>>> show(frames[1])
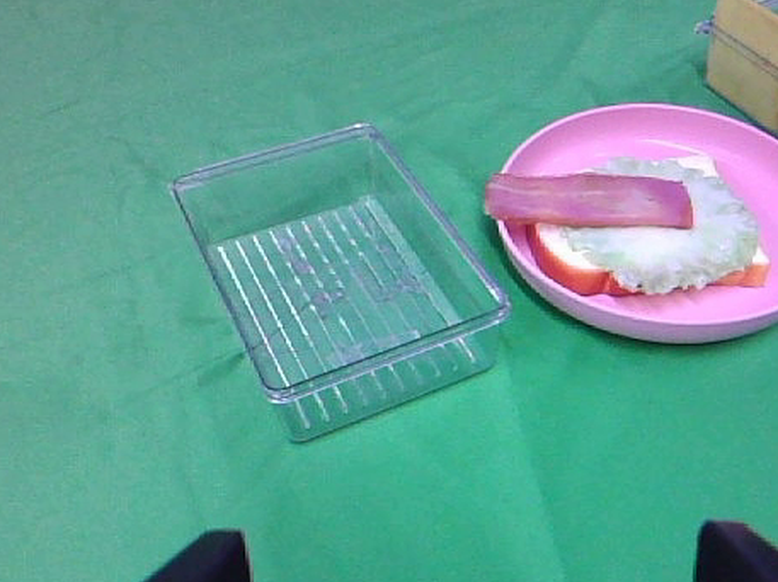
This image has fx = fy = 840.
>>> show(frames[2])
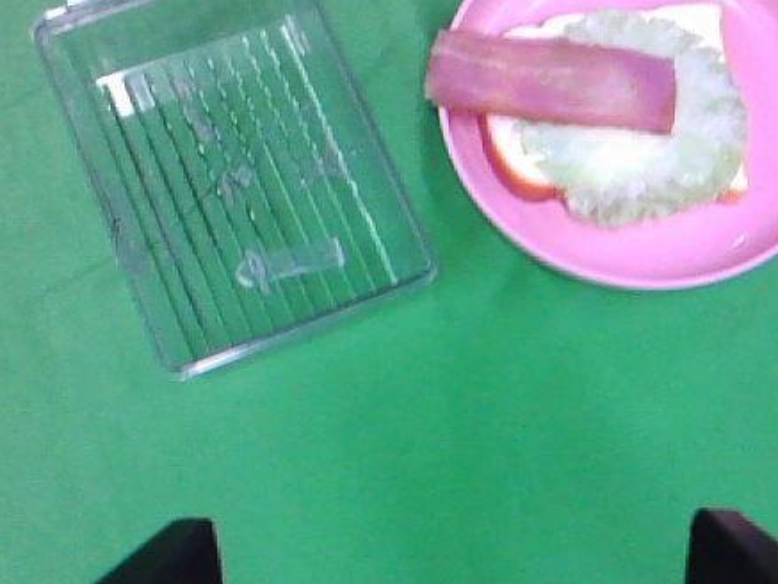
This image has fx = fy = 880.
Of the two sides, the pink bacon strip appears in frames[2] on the right.
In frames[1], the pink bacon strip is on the right.
